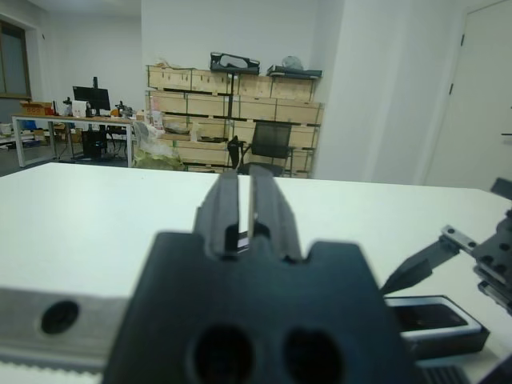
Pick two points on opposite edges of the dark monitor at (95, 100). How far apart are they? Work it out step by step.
Physical size ≈ 46.9 cm
Opposite edges: (75, 99), (108, 102)
Apparent size = √((108 − 75)² + (102 − 99)²) = 33 px
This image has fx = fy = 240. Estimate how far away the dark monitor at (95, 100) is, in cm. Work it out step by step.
Depth = focal length × physical size ÷ apparent size = 240 × 46.9 ÷ 33 = 341.1 cm
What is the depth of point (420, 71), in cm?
232.1
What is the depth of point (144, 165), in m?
2.41
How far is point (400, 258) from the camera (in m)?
0.33
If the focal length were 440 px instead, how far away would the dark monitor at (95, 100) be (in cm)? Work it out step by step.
Depth = focal length × physical size ÷ apparent size = 440 × 46.9 ÷ 33 = 625.3 cm
